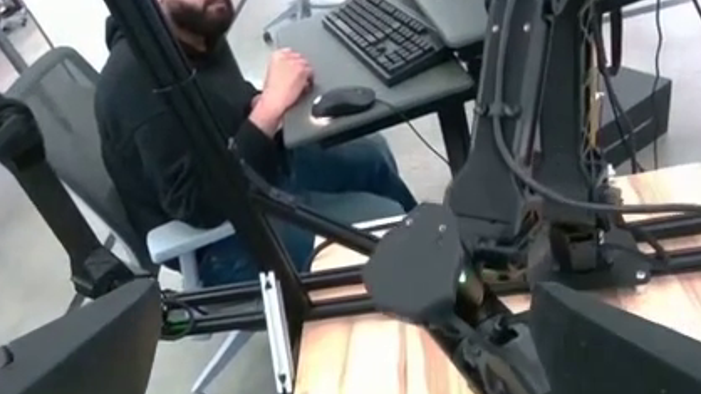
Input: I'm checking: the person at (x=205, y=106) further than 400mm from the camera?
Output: Yes
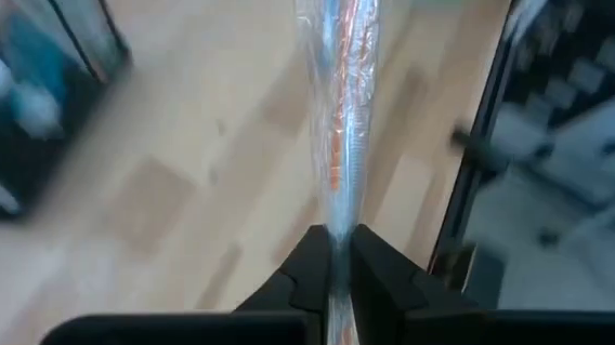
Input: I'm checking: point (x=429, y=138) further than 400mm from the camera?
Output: No
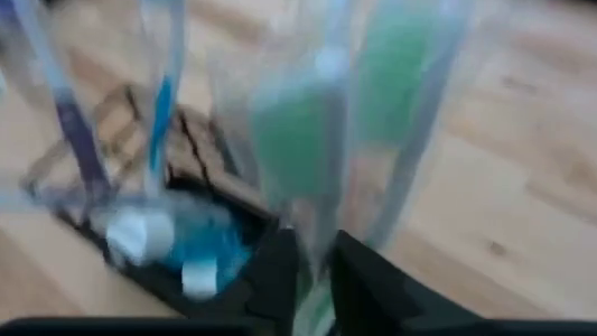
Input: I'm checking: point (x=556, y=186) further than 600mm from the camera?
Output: No
